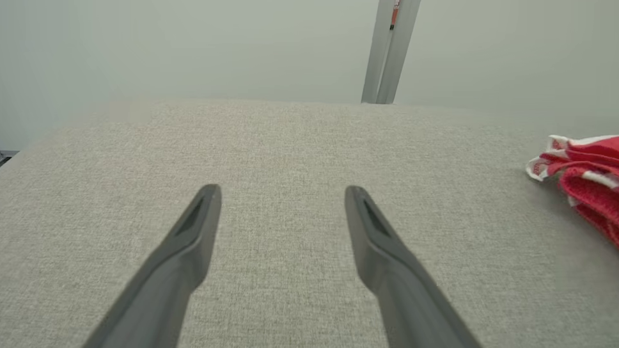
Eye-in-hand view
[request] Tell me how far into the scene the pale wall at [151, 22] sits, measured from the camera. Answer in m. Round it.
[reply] 0.61m or so.
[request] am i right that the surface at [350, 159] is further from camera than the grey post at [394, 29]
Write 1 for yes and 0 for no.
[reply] 0
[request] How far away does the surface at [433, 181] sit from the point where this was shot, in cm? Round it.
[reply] Approximately 28cm.
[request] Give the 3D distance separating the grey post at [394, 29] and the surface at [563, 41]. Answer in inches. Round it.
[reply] My estimate is 14in.
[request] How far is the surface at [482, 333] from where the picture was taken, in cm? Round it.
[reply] Estimated at 18cm.
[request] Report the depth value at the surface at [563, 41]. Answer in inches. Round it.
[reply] The surface at [563, 41] sits about 27in away.
